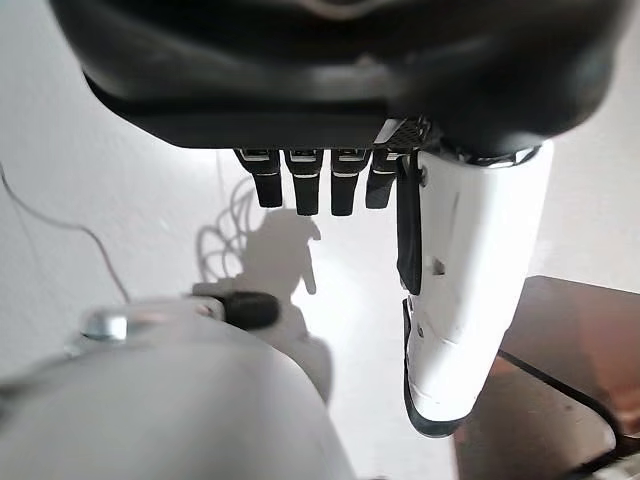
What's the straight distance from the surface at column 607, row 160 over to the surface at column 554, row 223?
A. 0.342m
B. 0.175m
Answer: B. 0.175m
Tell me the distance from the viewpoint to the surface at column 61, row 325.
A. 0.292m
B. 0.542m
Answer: B. 0.542m
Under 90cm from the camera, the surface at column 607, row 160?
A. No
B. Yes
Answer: B. Yes
